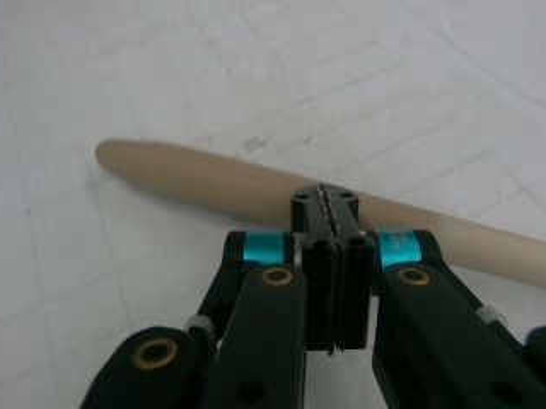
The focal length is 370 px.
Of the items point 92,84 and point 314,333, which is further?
point 92,84

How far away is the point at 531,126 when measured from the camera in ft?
0.483

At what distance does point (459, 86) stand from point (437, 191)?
60 millimetres

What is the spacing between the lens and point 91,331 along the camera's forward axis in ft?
0.376

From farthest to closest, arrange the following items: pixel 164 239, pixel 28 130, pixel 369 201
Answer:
pixel 28 130
pixel 164 239
pixel 369 201

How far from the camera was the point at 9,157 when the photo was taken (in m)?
0.153

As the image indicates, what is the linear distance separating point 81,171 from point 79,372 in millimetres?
75

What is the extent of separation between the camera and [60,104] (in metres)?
0.167

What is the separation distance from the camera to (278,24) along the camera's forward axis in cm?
19.0

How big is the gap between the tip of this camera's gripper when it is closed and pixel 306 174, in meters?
0.033

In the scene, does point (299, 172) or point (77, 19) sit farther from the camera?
point (77, 19)

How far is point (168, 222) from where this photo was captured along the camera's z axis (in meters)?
0.133

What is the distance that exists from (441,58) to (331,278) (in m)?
0.144

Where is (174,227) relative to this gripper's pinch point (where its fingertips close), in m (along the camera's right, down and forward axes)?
(-0.046, 0.002, 0.020)

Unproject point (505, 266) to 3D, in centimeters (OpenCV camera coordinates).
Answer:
(5.9, 1.6, 9.2)

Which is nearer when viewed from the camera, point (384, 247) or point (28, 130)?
point (384, 247)

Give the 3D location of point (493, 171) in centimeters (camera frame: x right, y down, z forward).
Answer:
(8.4, -1.3, 13.7)

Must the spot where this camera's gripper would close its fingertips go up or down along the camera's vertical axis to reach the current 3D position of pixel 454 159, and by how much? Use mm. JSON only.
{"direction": "up", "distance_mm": 24}

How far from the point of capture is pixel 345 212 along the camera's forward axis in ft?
0.279

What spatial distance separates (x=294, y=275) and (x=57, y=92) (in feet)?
0.523

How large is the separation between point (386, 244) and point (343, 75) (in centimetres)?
11.4

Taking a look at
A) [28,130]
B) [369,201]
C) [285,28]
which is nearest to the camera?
[369,201]

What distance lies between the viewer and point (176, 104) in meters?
0.163

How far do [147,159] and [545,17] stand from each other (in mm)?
207

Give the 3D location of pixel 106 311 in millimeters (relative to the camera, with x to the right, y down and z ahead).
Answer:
(-52, 34, 118)

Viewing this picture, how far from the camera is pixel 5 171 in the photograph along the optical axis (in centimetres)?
14.9

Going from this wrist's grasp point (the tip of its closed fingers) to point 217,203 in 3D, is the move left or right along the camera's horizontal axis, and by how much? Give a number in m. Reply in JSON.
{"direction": "left", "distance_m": 0.028}
